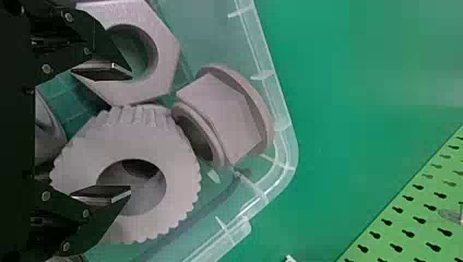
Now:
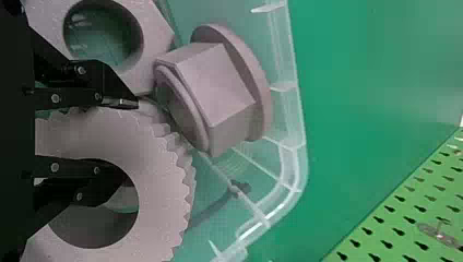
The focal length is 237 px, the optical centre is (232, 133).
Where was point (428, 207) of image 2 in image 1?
[449, 193]
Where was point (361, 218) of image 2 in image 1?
[380, 210]
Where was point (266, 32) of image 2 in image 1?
[242, 32]
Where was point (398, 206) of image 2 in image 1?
[416, 195]
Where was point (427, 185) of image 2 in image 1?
[446, 171]
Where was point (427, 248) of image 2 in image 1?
[451, 234]
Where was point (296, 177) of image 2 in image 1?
[288, 156]
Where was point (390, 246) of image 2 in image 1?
[411, 235]
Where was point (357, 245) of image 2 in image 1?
[377, 236]
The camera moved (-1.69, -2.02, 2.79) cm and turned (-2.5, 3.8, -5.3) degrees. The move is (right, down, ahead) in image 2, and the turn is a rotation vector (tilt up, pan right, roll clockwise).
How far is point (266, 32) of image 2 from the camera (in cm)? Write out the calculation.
Same point in image 1: (242, 32)
Lens distortion: small
Without the rotation = (242, 32) rotated by (2.5, -3.8, 5.3) degrees = (236, 20)
Shift in x = 236 - 266 = -30 px
Pixels from centre = 236 - 232 = 4 px
Depth = (focal length * move right - pixels from centre * move ahead) / shift = (237 * (-1.69) - 4 * 2.79) / (-30) = (-400.53 - 11.16) / (-30) = -411.69 / (-30) = 13.7 cm
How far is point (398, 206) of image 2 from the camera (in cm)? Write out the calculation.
Same point in image 1: (416, 195)
Lens distortion: small
Without the rotation = (416, 195) rotated by (2.5, -3.8, 5.3) degrees = (385, 197)
Shift in x = 385 - 398 = -13 px
Pixels from centre = 385 - 232 = 153 px
Depth = (focal length * move right - pixels from centre * move ahead) / shift = (237 * (-1.69) - 153 * 2.79) / (-13) = (-400.53 - 426.87) / (-13) = -827.4 / (-13) = 63.6 cm
